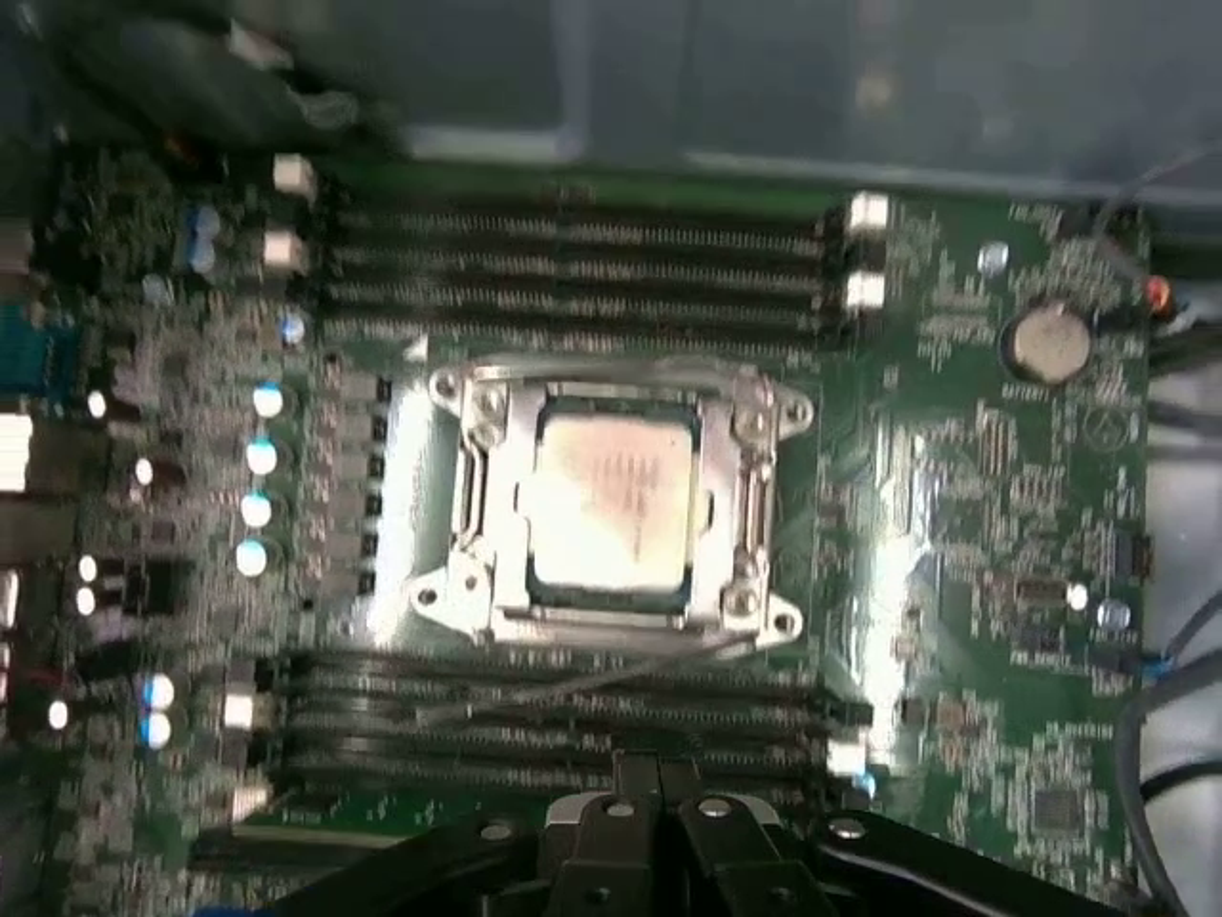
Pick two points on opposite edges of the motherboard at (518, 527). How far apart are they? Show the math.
True size ≈ 29.1 cm
Opposite edges: (77, 532), (1142, 522)
Size in the image = sqrt((1142 - 77)^2 + (532 - 522)^2) = 1065 px
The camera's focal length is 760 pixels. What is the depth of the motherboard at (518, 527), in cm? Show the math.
Distance from the camera = focal length * true size / size in the image = 760 * 29.1 / 1065 = 20.8 cm
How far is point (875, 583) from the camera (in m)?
0.203
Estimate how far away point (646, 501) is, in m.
0.196
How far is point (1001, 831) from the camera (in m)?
0.198
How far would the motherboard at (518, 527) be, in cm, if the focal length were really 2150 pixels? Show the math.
Distance from the camera = focal length * true size / size in the image = 2150 * 29.1 / 1065 = 58.7 cm
